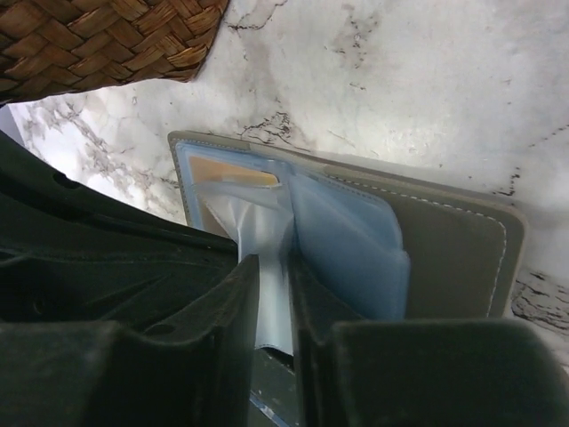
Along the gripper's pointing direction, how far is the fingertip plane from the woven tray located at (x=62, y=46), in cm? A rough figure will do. 3cm
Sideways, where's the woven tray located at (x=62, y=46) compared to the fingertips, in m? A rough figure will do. Left: 0.07m
